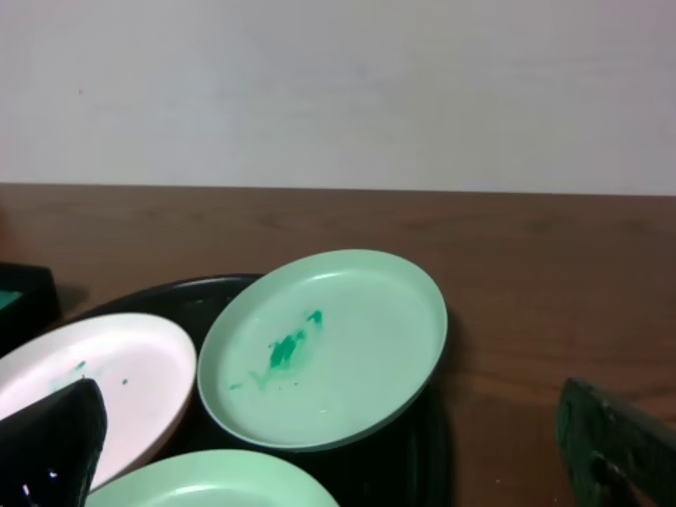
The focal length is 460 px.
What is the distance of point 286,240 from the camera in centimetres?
53.9

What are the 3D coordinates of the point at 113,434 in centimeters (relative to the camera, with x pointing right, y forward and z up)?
(-15.4, 30.7, -12.4)

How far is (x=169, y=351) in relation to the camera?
361 millimetres

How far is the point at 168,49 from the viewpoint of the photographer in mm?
621

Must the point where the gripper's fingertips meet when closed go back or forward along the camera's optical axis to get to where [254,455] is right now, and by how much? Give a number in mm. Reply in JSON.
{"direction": "forward", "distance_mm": 159}

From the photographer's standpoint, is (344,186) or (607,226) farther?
(344,186)

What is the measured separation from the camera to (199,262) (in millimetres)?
521

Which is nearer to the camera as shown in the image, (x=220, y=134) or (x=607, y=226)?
(x=607, y=226)

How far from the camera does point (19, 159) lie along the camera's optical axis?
2.800ft

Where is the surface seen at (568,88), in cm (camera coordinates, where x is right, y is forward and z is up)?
(24.6, 49.3, 17.7)

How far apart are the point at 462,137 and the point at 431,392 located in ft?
1.160

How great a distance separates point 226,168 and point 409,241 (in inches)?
13.55

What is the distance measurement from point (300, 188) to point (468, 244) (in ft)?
0.937

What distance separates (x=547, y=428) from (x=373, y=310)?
0.139 meters

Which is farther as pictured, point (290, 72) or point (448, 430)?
point (290, 72)

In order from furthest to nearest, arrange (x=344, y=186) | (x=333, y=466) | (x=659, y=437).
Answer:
(x=344, y=186)
(x=333, y=466)
(x=659, y=437)

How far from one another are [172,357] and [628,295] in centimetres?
37.0

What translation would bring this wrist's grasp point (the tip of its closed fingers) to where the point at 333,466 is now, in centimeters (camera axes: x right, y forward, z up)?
(0.0, 17.4, -9.1)

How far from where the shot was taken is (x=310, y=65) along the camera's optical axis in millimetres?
569

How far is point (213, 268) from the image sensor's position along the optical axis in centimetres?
50.4

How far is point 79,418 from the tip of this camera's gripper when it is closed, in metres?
0.047

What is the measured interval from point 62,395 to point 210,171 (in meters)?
0.668

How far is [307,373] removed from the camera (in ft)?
1.053

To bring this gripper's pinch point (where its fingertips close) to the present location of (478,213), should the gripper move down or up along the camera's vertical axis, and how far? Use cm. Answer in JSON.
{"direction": "up", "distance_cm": 8.1}

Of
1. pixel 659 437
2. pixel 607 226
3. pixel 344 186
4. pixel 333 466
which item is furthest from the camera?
pixel 344 186

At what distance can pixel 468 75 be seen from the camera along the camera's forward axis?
51.8 centimetres

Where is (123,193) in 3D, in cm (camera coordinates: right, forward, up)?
(-36.7, 76.5, 10.2)
